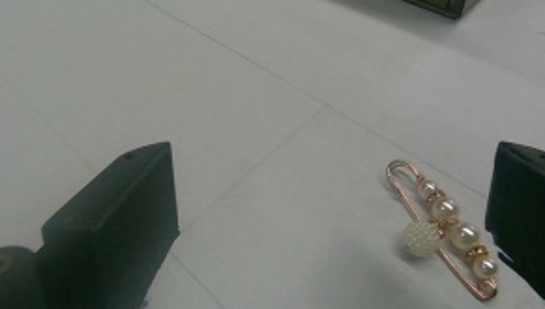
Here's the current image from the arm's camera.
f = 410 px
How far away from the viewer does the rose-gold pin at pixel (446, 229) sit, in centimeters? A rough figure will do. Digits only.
14
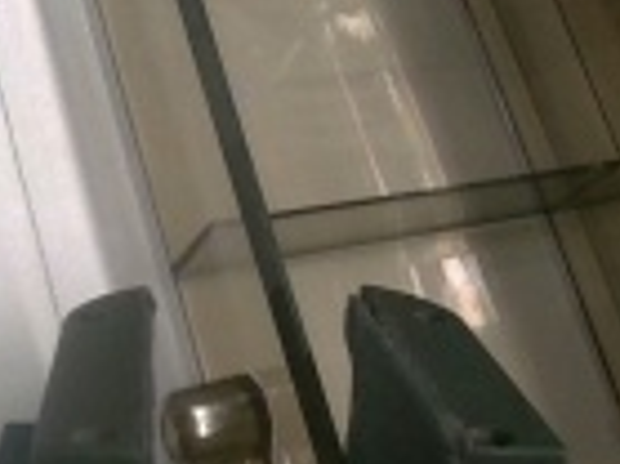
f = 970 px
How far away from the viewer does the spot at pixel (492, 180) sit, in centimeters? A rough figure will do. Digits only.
16
